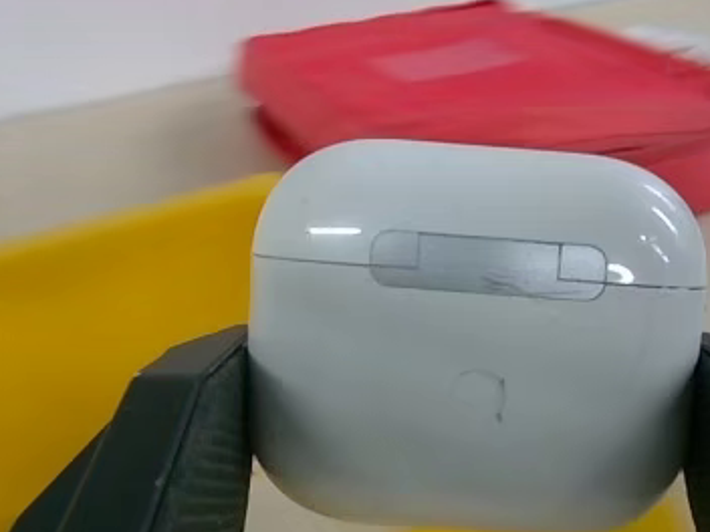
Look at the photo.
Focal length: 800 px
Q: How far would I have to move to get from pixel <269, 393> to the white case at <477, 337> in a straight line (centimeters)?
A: 2.5 cm
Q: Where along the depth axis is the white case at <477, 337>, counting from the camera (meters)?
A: 0.084 m
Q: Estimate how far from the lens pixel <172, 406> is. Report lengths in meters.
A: 0.076 m
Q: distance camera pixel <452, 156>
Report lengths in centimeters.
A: 8.7 cm
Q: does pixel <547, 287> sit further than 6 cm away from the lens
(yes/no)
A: yes
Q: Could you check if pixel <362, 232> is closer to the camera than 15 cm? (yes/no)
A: yes
